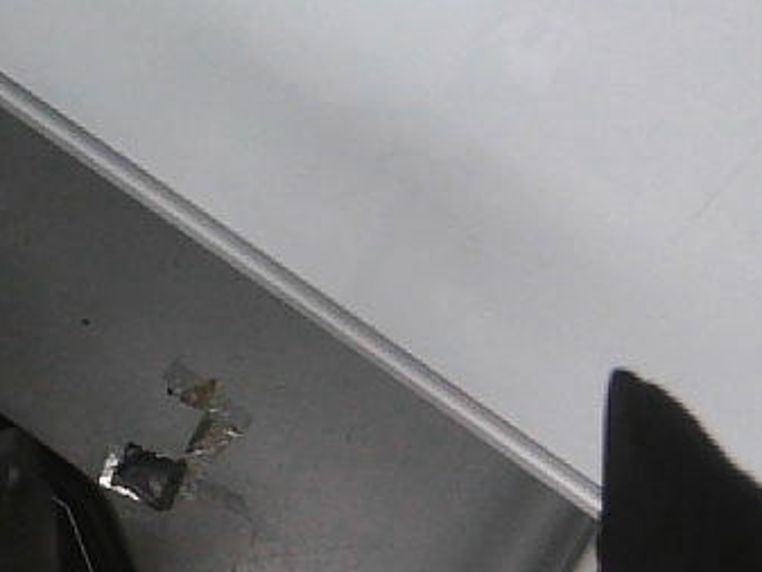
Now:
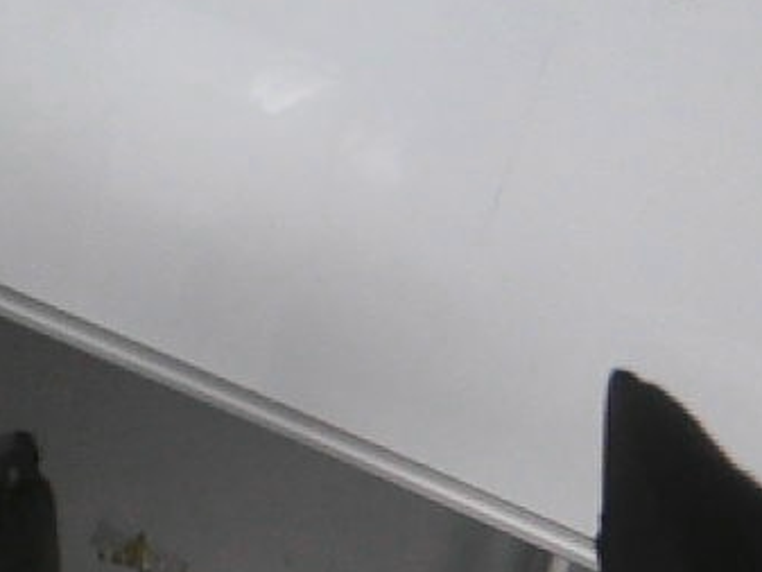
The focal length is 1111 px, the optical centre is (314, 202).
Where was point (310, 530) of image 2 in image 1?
[378, 411]
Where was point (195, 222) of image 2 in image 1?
[350, 145]
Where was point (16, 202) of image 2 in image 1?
[161, 80]
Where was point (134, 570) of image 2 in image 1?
[199, 412]
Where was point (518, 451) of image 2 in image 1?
hidden
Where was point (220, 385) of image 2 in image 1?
[337, 311]
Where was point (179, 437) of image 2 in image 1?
[266, 294]
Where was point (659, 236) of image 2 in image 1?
out of view
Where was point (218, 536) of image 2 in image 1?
[286, 398]
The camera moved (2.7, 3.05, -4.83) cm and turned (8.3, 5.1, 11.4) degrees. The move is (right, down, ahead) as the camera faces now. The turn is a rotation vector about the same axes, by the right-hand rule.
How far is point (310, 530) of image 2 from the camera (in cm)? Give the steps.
Match in image 1: (378, 411)
Lens distortion: small
Corrected for the turn = (378, 411) rotated by (-8.3, -5.1, -11.4) degrees = (338, 574)
Shift in y = 574 - 530 = 44 px
Pixels from centre = 574 - 202 = 372 px
Depth = (focal length * move down - pixels from centre * move ahead) / shift = (1111 * 3.05 - 372 * (-4.83)) / 44 = (3388.55 - (-1796.76)) / 44 = 5185.31 / 44 = 117.8 cm
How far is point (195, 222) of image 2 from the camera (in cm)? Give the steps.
Match in image 1: (350, 145)
Lens distortion: small
Corrected for the turn = (350, 145) rotated by (-8.3, -5.1, -11.4) degrees = (255, 309)
Shift in y = 309 - 222 = 87 px
Pixels from centre = 309 - 202 = 107 px
Depth = (focal length * move down - pixels from centre * move ahead) / shift = (1111 * 3.05 - 107 * (-4.83)) / 87 = (3388.55 - (-516.81)) / 87 = 3905.36 / 87 = 44.9 cm
